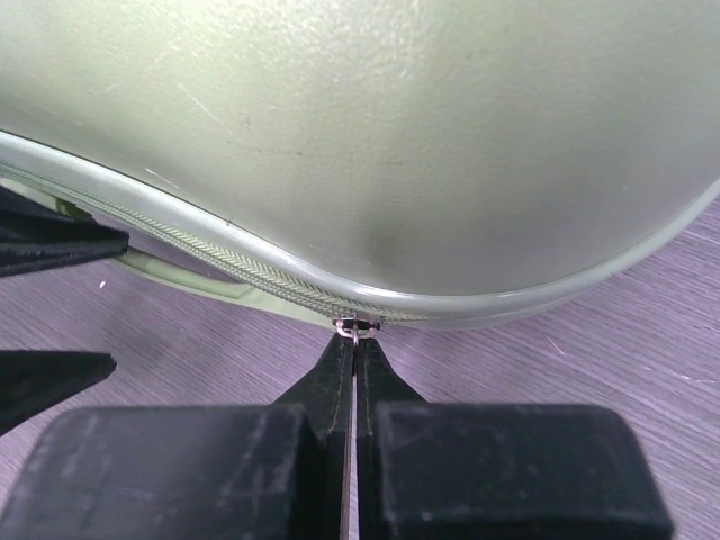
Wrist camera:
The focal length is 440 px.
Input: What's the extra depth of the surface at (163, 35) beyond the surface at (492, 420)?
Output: ~5.2 centimeters
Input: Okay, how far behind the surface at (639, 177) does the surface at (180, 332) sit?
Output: ~18.1 centimeters
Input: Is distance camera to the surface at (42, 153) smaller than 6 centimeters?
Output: no
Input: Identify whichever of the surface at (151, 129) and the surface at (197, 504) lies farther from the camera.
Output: the surface at (151, 129)
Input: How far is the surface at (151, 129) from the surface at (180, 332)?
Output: ~19.7 centimeters
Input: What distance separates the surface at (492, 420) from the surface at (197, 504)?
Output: ~2.1 centimeters
